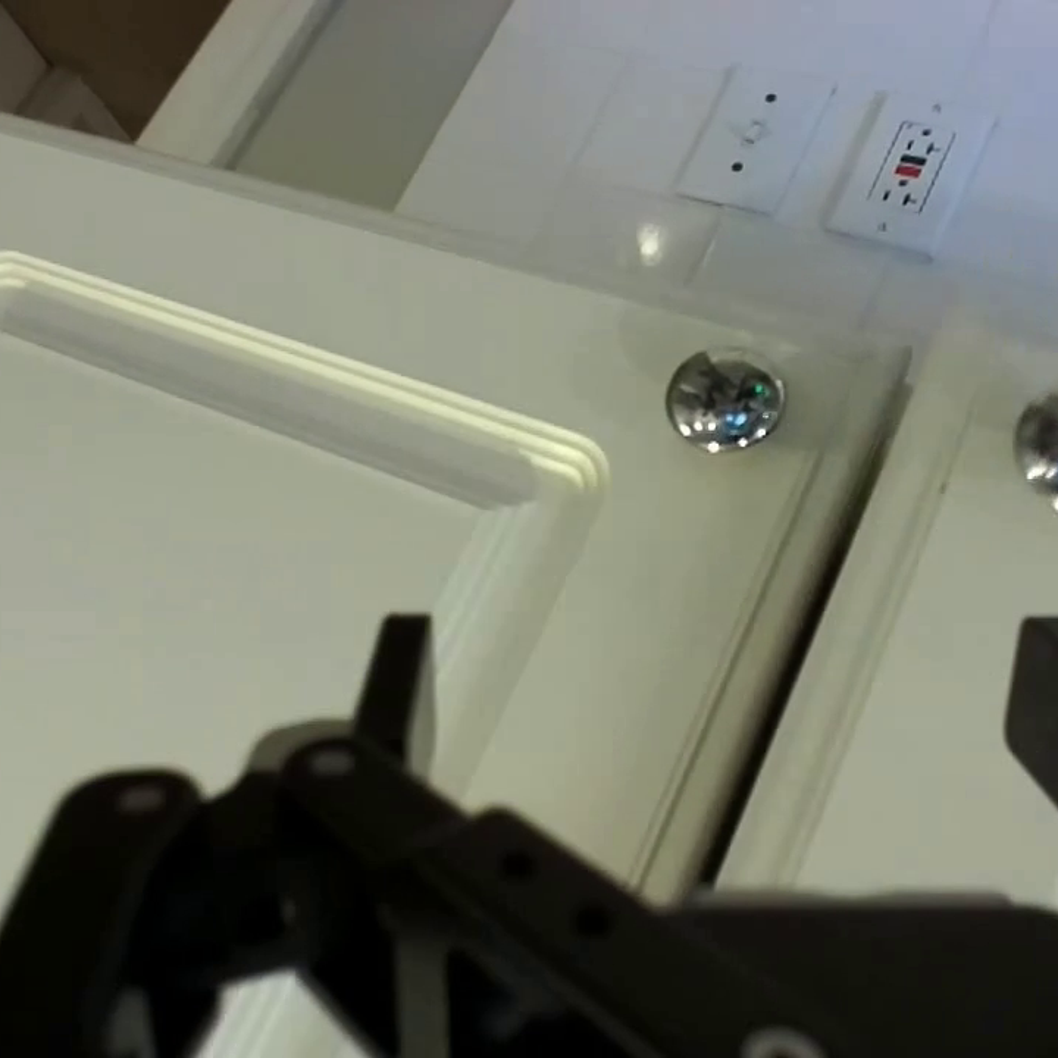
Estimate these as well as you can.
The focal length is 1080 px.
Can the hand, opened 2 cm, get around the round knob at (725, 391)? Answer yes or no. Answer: No
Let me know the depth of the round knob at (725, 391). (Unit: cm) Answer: 28.4
